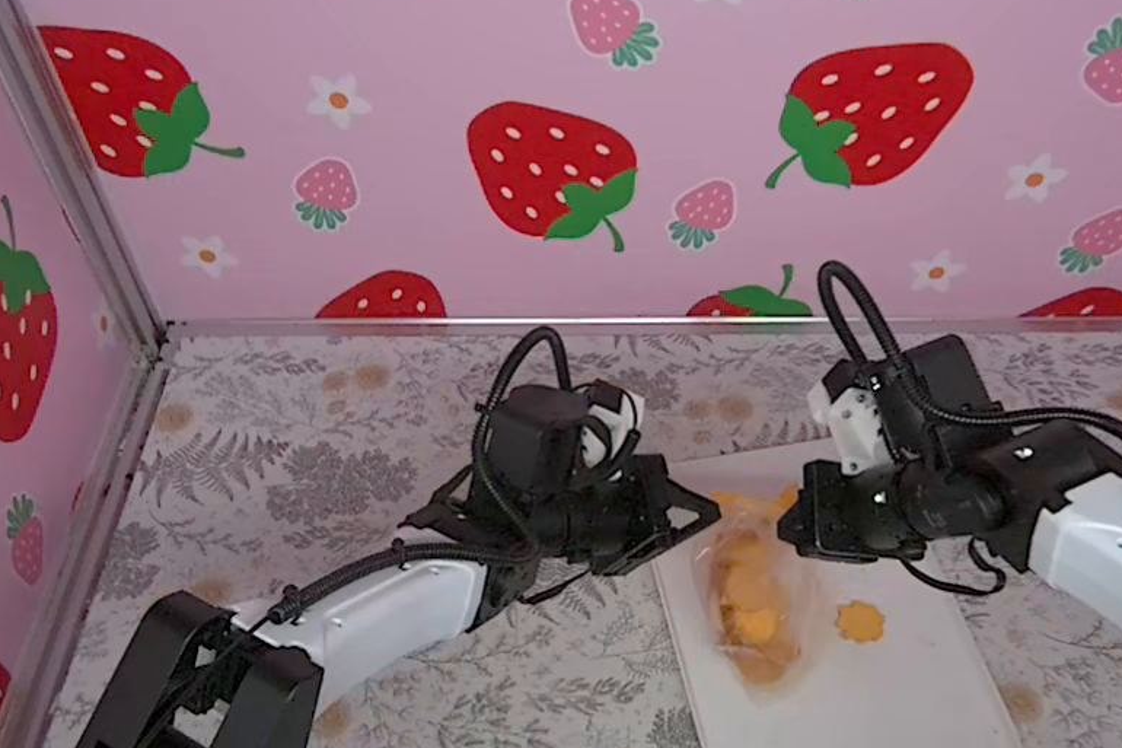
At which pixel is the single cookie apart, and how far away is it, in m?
(858, 621), 0.990 m
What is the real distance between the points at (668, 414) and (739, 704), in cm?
34.3
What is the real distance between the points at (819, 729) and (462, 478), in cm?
41.6
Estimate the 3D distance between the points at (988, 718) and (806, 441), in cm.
33.8
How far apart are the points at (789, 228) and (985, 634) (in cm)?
47.7
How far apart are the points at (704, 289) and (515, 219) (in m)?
0.236
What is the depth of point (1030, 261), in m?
1.214
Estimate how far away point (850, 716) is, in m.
0.927
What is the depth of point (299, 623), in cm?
53.8
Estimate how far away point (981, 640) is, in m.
0.983
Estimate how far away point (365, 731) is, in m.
0.929
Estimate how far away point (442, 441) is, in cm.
113.8
